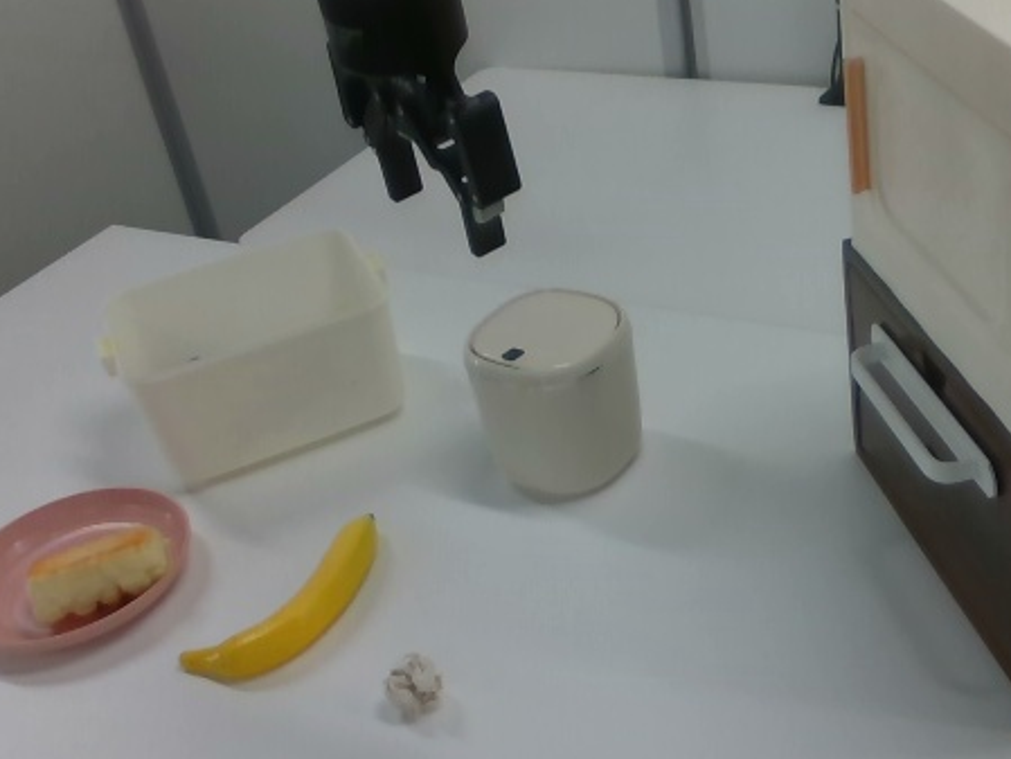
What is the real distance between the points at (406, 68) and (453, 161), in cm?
5.9
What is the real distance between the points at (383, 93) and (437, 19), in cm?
6.9
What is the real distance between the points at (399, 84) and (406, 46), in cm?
4.2
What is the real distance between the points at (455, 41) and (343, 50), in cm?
6.0
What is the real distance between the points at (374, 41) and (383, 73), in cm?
1.8
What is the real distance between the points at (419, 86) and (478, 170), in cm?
5.6
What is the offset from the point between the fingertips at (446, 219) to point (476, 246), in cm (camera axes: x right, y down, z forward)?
2.3, 2.0, -4.0
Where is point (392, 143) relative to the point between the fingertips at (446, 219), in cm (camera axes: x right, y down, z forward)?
-3.4, -4.7, 0.4
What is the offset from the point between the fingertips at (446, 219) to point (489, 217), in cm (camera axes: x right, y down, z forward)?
3.2, 0.5, -5.2
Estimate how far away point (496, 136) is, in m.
0.739
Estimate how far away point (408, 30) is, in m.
0.715
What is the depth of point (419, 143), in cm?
76.2
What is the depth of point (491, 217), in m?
0.780
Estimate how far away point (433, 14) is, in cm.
72.0
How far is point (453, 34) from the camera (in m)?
0.737
